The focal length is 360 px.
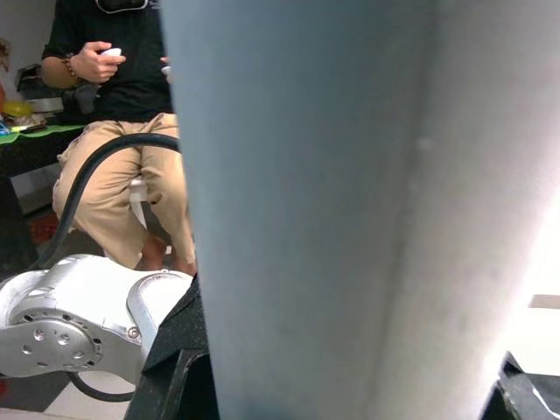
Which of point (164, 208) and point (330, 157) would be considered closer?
point (330, 157)

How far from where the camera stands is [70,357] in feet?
0.743

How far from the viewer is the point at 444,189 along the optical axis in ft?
0.160

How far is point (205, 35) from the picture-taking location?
49 millimetres

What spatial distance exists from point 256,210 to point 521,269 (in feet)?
0.135

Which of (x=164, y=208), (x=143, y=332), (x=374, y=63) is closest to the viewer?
(x=374, y=63)

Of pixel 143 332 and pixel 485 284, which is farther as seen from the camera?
pixel 143 332

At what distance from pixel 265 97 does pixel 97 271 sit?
23.3 cm

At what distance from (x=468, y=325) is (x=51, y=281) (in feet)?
0.835

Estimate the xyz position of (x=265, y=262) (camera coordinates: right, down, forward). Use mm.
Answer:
(-3, 9, 54)

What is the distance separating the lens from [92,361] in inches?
8.97

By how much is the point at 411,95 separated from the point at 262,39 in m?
0.020

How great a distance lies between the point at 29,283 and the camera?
253 mm

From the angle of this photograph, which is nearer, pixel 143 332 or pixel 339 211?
pixel 339 211

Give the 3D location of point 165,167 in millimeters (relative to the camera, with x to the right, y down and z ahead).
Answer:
(-353, -114, 1065)

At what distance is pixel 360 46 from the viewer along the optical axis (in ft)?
0.141

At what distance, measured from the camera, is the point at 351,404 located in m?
0.061

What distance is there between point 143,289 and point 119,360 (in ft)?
0.147

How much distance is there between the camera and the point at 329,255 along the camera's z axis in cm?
5.2

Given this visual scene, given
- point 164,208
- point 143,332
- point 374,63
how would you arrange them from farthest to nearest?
point 164,208, point 143,332, point 374,63

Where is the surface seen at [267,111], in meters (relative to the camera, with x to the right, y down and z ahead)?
(-0.002, -0.012, 0.047)

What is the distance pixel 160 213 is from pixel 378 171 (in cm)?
110.1

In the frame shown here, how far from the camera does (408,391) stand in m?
0.060
